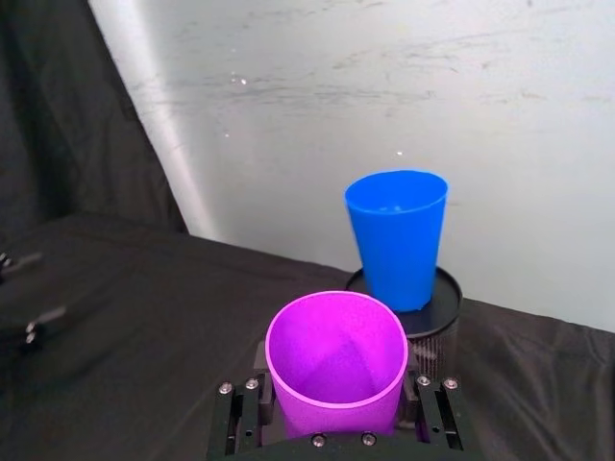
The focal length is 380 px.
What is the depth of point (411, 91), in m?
0.606
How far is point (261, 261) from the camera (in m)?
0.510
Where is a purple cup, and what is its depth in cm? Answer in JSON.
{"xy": [336, 345], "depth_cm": 16.2}
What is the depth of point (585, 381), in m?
0.293
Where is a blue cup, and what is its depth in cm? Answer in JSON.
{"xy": [394, 259], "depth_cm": 23.0}
